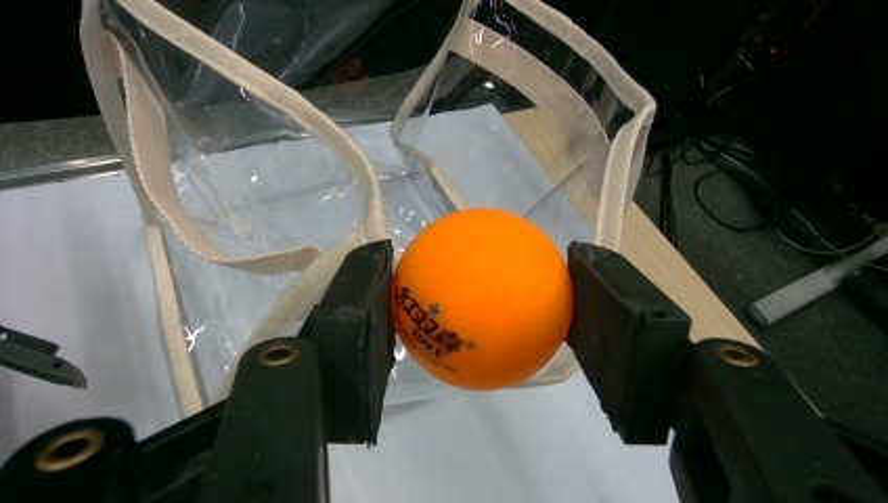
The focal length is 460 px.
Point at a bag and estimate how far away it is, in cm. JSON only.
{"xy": [269, 156], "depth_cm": 40.4}
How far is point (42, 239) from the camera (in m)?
0.323
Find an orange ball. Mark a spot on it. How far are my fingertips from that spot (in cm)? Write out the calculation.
Where the fingertips would meet: at (478, 285), depth: about 11.2 cm
Orange ball: at (482, 292), depth: about 7.3 cm
Ahead = object depth - fingertip depth = 7.3 - 11.2 = -3.9 cm
Right of the fingertips: about -0.3 cm
Down from the fingertips: about -0.2 cm
Distance = sqrt(ahead^2 + right^2 + down^2) = sqrt((-3.9)^2 + (-0.3)^2 + (-0.2)^2) = 3.9 cm
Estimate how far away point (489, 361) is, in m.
0.074
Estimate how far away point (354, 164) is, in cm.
18.0
